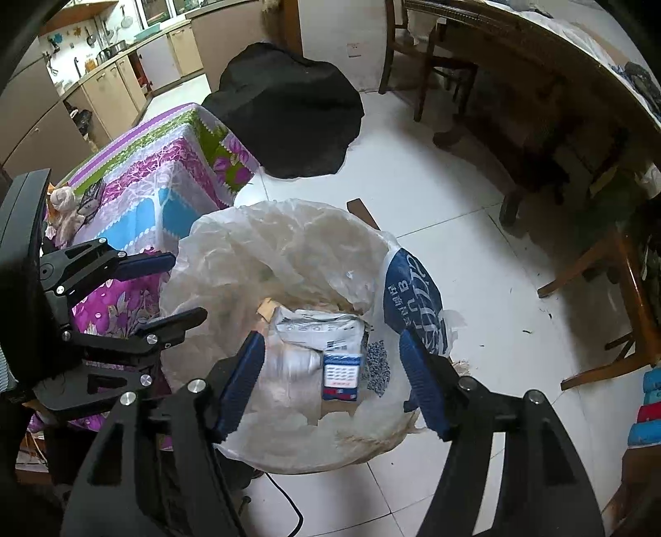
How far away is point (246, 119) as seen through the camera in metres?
0.84

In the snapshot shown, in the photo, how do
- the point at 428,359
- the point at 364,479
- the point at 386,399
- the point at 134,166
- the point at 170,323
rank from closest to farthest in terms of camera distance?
the point at 428,359
the point at 170,323
the point at 386,399
the point at 134,166
the point at 364,479

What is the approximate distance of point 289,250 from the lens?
27.4 centimetres

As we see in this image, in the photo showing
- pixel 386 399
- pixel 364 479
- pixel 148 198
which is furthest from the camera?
pixel 364 479

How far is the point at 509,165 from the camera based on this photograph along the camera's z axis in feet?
2.40

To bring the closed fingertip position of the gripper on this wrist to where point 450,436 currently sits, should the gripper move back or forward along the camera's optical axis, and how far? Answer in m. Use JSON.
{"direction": "back", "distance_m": 0.073}

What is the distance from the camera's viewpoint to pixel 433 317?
0.606 feet

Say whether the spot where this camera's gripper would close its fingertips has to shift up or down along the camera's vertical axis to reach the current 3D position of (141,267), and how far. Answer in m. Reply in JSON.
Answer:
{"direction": "up", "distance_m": 0.040}

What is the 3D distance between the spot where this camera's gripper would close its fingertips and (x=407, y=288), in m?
0.10

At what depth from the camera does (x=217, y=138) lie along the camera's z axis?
0.45 meters

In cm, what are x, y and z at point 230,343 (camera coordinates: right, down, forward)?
(-13.2, 9.2, 29.9)

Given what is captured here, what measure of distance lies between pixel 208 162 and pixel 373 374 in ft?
1.71

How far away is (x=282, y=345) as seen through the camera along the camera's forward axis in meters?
0.34

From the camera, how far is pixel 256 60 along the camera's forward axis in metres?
0.92

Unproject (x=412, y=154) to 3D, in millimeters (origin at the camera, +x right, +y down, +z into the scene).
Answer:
(361, -533, 1020)

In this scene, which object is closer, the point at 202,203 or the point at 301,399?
the point at 301,399

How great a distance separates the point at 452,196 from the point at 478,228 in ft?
0.56

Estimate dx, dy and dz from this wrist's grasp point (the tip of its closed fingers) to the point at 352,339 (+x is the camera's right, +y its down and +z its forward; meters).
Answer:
(0.026, 0.059, 0.221)

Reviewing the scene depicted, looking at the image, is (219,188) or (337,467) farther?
(219,188)

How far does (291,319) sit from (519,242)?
3.025ft

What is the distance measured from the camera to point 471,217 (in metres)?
0.85

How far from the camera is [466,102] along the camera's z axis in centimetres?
113.2

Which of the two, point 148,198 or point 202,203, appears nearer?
point 148,198

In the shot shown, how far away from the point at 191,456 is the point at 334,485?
69.1 centimetres

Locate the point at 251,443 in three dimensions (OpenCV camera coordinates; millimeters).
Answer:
(-63, 132, 155)

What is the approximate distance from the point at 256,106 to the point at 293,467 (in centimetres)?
110.8

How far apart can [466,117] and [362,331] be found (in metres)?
1.12
